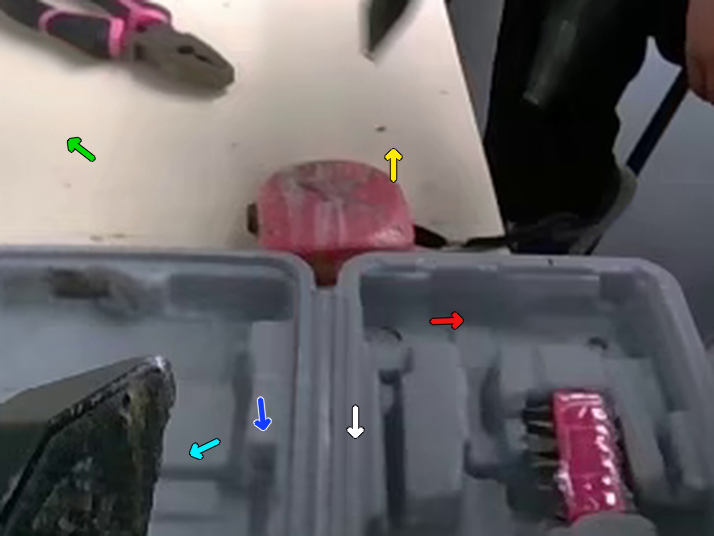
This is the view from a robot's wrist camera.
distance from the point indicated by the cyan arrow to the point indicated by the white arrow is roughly 4.9cm
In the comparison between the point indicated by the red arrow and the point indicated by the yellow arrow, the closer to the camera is the point indicated by the red arrow.
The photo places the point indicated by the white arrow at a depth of 29.3cm.
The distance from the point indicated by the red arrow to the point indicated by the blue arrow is 8.1cm.
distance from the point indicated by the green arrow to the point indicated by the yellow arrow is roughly 13.6cm
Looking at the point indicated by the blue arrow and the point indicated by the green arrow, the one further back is the point indicated by the green arrow.
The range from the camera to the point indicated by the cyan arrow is 30.0cm.
